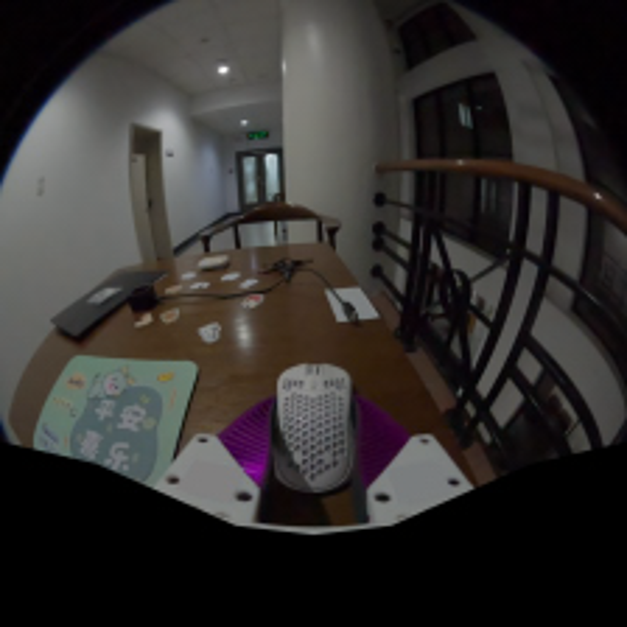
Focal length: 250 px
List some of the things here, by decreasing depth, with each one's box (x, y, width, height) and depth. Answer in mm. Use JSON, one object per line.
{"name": "wooden chair", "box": [199, 202, 142, 50], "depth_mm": 1262}
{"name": "white paper sheet", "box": [325, 288, 53, 34], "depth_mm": 387}
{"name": "small sticker", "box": [241, 294, 22, 14], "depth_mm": 385}
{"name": "small sticker", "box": [160, 308, 19, 17], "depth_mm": 344}
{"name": "black cable", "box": [297, 269, 61, 56], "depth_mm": 338}
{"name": "small sticker", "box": [134, 314, 20, 13], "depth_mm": 336}
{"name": "small sticker", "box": [199, 322, 22, 22], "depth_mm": 304}

